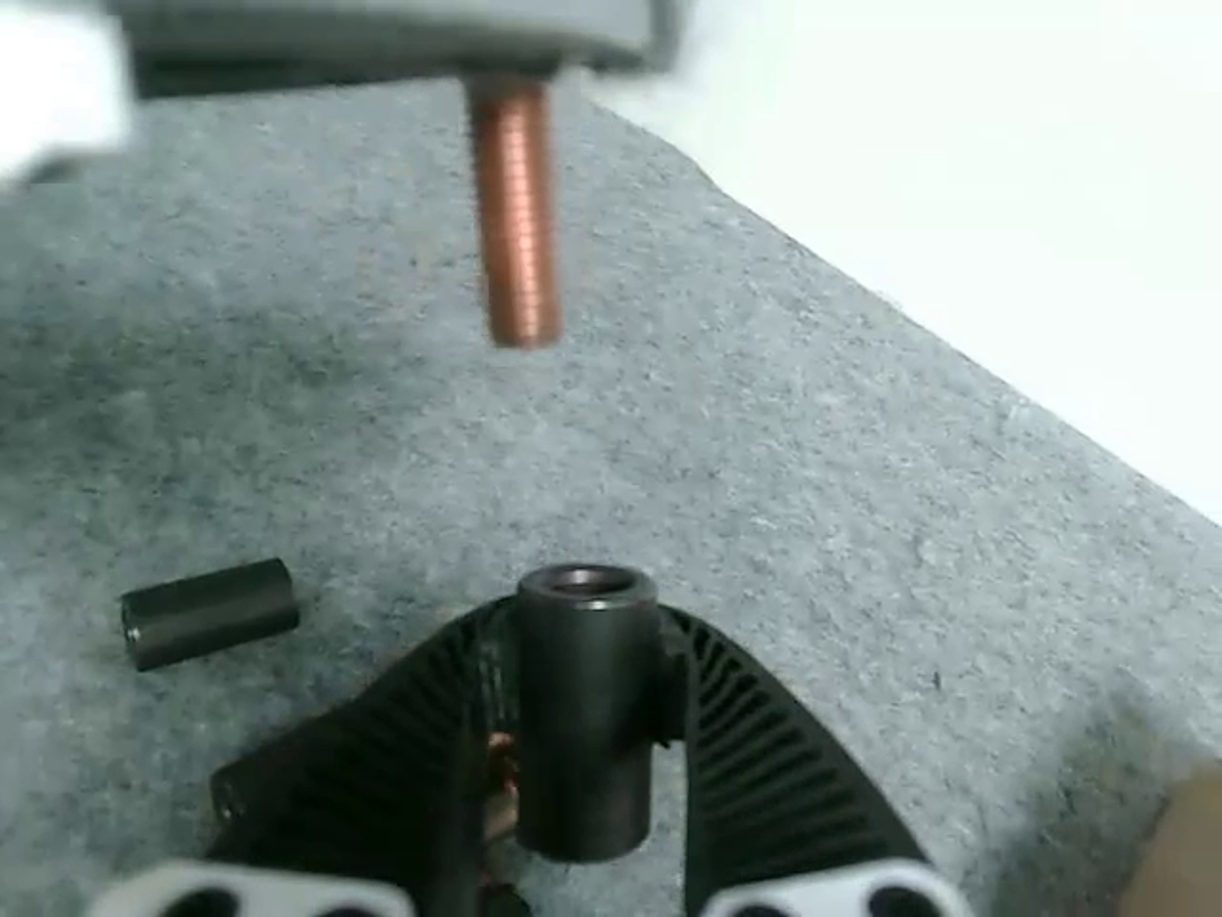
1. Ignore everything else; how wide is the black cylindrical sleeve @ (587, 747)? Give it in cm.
1.7 cm
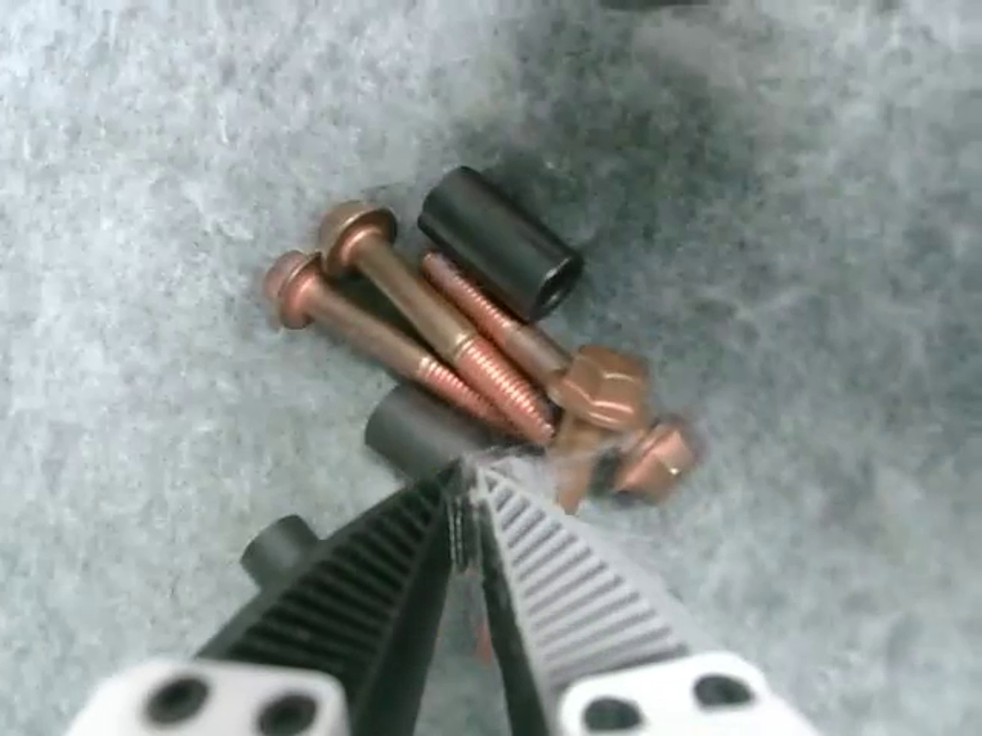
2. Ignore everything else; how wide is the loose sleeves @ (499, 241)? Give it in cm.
1.7 cm
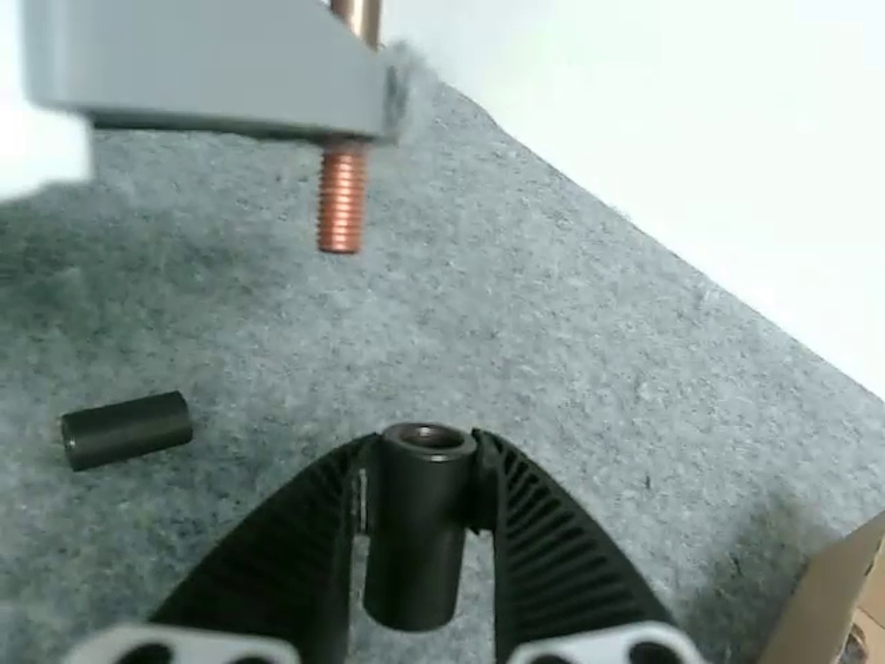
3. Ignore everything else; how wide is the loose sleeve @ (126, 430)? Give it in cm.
1.7 cm
